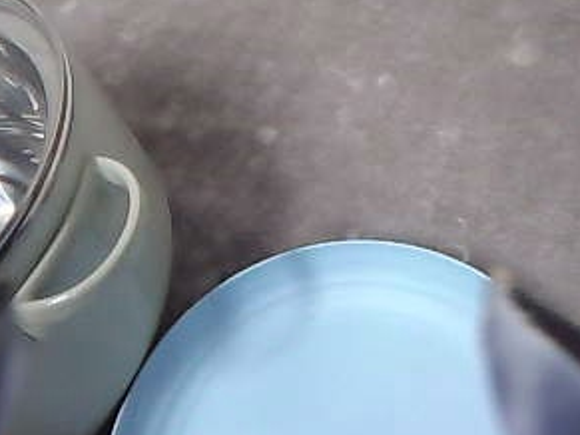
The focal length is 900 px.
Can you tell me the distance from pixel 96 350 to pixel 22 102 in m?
0.143

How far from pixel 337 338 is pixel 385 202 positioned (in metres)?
0.078

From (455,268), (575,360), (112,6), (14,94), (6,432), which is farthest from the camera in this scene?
(112,6)

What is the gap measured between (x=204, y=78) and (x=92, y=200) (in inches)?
7.98

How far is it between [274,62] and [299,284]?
0.165 meters

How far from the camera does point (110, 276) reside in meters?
0.328

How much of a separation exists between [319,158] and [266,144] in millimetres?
35

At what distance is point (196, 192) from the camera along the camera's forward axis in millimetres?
491

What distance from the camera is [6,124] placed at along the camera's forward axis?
465mm

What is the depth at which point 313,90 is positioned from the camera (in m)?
0.511

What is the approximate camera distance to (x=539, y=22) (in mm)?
494

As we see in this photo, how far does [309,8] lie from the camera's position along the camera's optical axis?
0.549 m

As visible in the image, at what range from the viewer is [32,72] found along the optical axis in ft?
1.328

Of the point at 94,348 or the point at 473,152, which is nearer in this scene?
the point at 94,348

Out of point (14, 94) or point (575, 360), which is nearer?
point (575, 360)

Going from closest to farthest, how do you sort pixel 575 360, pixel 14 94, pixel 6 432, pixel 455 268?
pixel 575 360, pixel 6 432, pixel 455 268, pixel 14 94

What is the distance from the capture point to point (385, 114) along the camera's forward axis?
48.7cm

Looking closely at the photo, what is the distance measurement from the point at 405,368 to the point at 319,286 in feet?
0.176

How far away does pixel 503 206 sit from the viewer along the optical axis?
437mm

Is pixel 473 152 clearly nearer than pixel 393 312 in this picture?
No

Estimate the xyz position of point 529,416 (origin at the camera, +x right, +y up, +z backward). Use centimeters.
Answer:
(3.0, -2.5, -11.9)

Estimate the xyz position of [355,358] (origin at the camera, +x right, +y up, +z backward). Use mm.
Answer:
(29, -62, -412)

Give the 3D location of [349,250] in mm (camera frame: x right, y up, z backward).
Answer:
(27, -15, -417)
